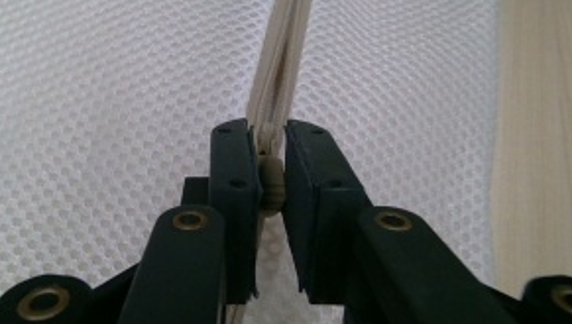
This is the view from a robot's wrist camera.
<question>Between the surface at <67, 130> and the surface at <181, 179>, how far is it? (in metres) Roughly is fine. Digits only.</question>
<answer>0.04</answer>
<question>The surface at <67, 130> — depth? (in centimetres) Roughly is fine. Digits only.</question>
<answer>13</answer>
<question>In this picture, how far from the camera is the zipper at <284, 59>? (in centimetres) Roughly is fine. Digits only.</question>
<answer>16</answer>
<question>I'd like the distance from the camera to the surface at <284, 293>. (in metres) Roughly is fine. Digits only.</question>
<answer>0.13</answer>
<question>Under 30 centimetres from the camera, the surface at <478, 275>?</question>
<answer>Yes</answer>
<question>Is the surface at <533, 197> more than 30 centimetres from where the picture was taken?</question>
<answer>No</answer>
